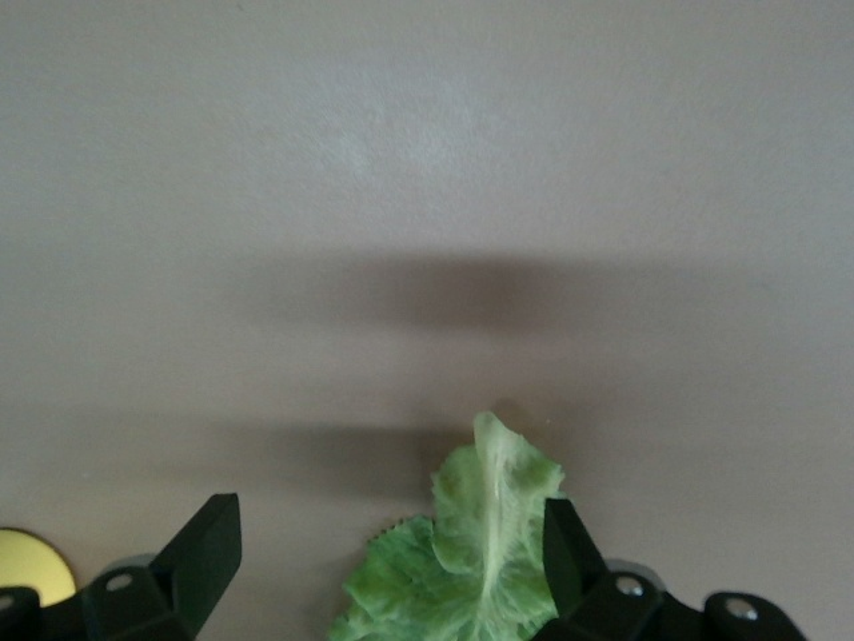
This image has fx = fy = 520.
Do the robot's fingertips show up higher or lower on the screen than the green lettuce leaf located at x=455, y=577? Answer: higher
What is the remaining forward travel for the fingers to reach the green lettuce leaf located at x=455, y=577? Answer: 0.062 m
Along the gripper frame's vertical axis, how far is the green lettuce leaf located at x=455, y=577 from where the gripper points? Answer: 0.063 m down
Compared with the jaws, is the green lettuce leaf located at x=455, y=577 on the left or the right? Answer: right
